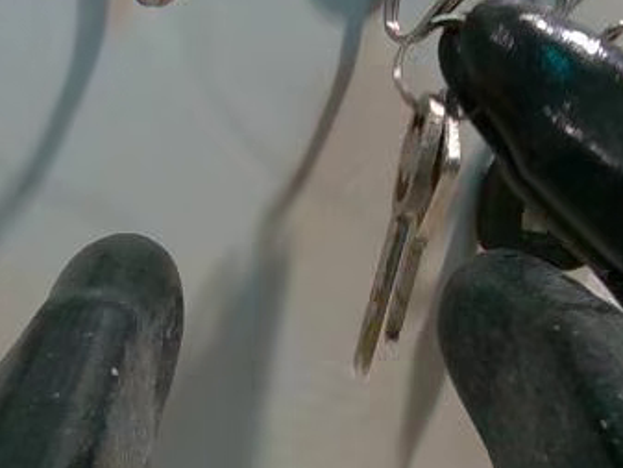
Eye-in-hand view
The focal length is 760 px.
Depth-wise, the spot at pixel x=69, y=211 or the spot at pixel x=252, y=167: which comes first?
[A] the spot at pixel x=69, y=211 [B] the spot at pixel x=252, y=167
A
Give me the depth of the spot at pixel x=241, y=86.
[A] 16.2 centimetres [B] 26.9 centimetres
A
Where along the depth axis is the spot at pixel x=95, y=30, counting from the camera?
[A] 9.7 centimetres [B] 13.8 centimetres
B
